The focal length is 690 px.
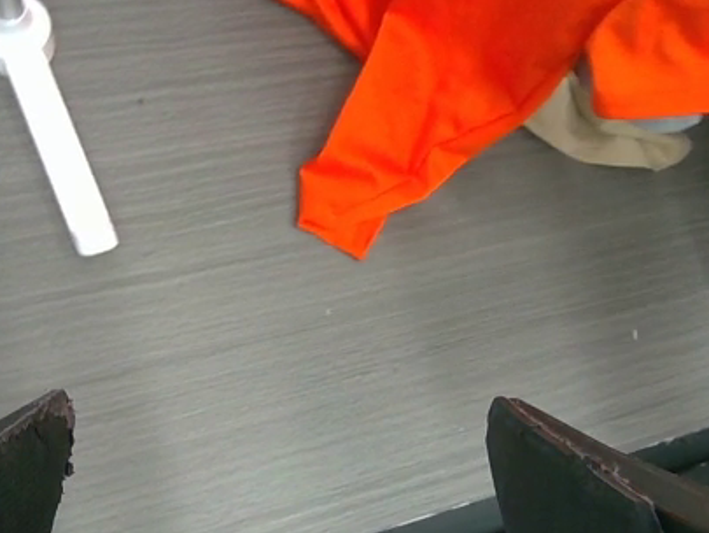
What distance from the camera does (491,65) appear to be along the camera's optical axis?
1.688ft

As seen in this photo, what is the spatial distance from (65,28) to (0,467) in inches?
20.63

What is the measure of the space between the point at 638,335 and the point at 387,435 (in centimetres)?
25.8

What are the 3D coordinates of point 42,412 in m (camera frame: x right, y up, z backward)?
(-0.059, -0.028, -0.125)

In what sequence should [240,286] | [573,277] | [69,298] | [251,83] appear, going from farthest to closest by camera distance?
[573,277] > [251,83] > [240,286] > [69,298]

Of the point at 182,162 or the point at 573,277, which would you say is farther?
the point at 573,277

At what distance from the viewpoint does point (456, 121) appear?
537 mm

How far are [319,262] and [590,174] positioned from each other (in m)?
0.281

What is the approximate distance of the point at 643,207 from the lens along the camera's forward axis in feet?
2.208

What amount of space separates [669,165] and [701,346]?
0.575ft

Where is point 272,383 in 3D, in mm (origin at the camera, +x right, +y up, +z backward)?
(-63, -90, -520)

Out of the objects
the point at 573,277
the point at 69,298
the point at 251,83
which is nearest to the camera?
the point at 69,298

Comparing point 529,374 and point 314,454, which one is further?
point 529,374

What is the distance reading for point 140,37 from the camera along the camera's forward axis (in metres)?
0.563

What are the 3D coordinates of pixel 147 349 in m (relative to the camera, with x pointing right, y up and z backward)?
(-0.154, -0.062, -0.498)

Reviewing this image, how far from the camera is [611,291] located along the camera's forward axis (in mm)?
637

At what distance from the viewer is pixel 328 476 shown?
0.515m

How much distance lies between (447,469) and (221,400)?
7.43 inches

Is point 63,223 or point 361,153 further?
point 361,153

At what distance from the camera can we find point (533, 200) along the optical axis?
63.7cm

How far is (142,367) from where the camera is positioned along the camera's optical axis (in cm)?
49.4

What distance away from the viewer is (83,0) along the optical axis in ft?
1.826

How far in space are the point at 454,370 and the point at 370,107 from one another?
0.222m
